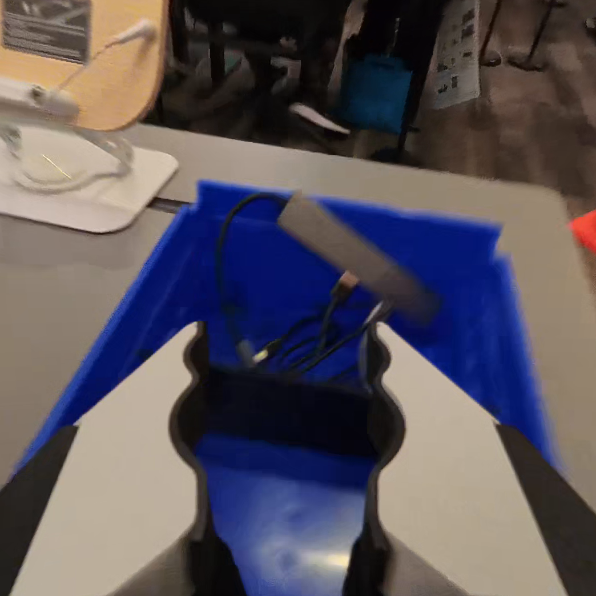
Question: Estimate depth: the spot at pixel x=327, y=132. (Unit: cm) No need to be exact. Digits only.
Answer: 222

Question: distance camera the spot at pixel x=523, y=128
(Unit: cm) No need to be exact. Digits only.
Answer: 245

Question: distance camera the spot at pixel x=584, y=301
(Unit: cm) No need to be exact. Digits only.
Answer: 43

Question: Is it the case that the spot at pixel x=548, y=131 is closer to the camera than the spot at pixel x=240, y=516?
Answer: nope

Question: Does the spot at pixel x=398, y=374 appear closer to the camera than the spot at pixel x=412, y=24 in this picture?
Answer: yep

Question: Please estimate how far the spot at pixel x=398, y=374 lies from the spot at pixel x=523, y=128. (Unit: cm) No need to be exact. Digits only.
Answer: 270

